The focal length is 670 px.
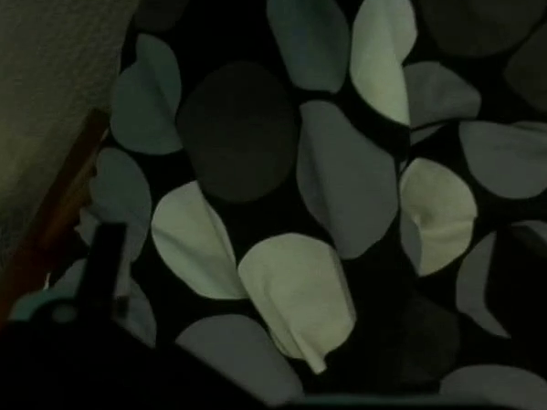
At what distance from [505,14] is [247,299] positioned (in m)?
0.26

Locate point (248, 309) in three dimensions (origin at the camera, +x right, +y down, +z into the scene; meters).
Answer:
(-0.018, 0.073, 0.475)

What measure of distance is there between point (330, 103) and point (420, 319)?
18.2 cm

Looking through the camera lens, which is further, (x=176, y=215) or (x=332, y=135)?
(x=176, y=215)

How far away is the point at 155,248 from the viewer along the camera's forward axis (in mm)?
477

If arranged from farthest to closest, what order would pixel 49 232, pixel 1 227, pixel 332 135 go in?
pixel 1 227 → pixel 49 232 → pixel 332 135

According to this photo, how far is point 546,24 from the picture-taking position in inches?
18.28

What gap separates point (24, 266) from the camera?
0.70 m

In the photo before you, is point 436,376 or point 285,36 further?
point 436,376

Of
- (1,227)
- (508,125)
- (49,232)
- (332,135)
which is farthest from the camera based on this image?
(1,227)

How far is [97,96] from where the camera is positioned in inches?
47.54

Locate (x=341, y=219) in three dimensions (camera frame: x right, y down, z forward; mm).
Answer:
(41, 9, 433)

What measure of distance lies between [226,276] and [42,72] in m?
0.86

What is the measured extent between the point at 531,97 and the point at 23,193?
1.04 meters

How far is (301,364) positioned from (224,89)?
0.20m

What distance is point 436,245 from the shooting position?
496 millimetres

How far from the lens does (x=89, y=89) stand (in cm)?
120.2

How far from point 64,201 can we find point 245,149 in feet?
1.20

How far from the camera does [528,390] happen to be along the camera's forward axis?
1.709ft

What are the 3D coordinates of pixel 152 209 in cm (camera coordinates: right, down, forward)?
(-9.0, 0.3, 49.0)

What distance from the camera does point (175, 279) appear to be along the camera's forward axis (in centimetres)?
47.5

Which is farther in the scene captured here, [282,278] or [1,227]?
[1,227]

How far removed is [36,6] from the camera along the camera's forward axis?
1.14 meters
